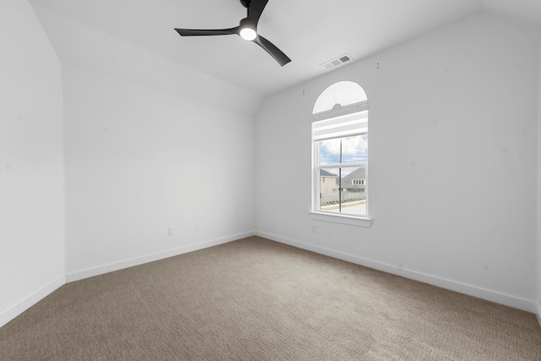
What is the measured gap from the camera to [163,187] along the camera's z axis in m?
3.32

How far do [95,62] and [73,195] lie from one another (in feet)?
5.25

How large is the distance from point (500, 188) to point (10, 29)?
4.57 m

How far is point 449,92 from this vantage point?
2311 millimetres

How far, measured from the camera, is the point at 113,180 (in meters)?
2.87

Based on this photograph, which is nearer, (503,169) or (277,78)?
(503,169)

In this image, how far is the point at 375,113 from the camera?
2.84 metres

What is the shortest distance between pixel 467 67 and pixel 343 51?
127cm

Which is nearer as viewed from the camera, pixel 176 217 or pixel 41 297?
pixel 41 297

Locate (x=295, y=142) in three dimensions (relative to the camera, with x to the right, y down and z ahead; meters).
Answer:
(0.43, -0.66, 3.82)

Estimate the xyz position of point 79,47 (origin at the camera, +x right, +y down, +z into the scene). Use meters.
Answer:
(-2.10, -1.46, 2.43)

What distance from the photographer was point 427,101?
8.04 feet

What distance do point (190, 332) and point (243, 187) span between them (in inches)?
114

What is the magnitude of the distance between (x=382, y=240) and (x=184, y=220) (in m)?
2.90

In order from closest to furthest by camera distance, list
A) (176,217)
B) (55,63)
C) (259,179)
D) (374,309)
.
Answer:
(374,309)
(55,63)
(176,217)
(259,179)

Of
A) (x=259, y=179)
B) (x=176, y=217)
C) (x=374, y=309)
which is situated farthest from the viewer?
(x=259, y=179)

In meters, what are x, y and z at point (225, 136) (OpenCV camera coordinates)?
(-0.84, -0.82, 4.10)

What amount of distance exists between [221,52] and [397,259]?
3375 millimetres

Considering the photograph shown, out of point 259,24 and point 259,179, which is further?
point 259,179

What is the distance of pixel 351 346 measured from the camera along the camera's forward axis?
61.2 inches

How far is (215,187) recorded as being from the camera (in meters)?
3.96

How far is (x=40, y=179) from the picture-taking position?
219 centimetres

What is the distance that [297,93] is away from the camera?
148 inches
